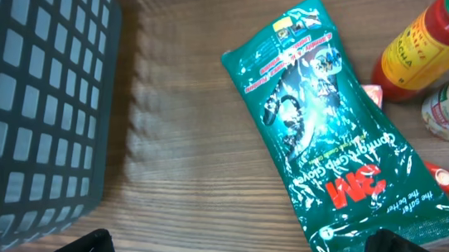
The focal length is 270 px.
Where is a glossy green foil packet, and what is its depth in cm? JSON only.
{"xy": [334, 156], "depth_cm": 28.5}
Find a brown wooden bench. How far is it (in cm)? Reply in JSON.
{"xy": [187, 181], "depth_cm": 34.3}
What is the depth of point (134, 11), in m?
0.39
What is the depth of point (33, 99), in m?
0.23
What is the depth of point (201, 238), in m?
0.33
